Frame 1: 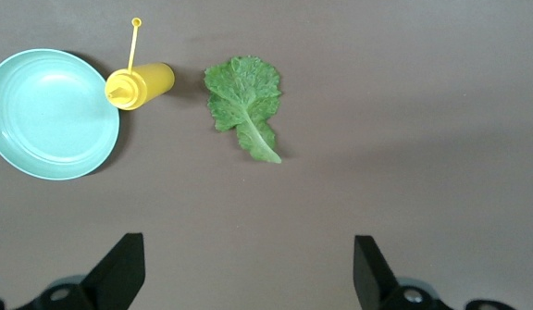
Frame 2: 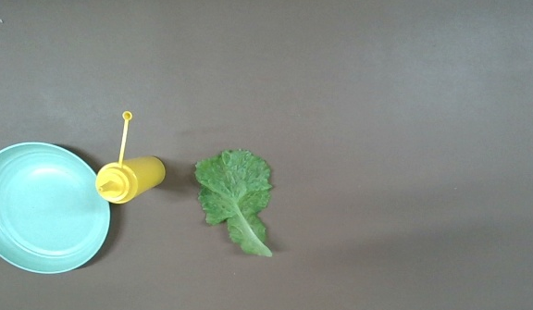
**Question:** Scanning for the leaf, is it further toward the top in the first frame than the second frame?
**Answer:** Yes.

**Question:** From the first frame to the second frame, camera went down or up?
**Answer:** Up.

